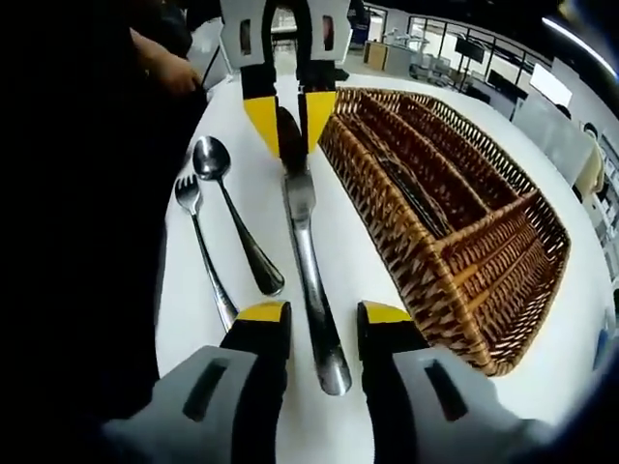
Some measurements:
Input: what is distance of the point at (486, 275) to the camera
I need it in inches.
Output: 5.3 inches
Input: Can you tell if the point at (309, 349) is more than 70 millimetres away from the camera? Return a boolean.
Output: True
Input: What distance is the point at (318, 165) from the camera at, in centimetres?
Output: 21.6 centimetres
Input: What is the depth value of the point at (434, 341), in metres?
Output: 0.096 metres
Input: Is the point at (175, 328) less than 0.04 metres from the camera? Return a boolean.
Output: False
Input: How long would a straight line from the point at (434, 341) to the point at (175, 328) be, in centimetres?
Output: 17.7 centimetres
